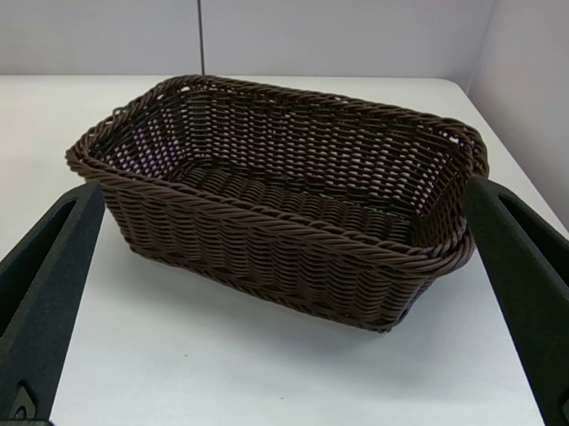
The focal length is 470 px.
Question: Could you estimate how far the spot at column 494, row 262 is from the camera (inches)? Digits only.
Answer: 4.4

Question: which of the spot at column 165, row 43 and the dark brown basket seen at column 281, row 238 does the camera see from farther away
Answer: spot at column 165, row 43

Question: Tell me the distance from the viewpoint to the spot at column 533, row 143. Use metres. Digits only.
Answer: 0.514

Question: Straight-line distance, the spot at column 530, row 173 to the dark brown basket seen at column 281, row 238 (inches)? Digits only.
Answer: 14.3

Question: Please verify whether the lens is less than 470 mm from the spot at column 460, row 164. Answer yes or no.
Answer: Yes

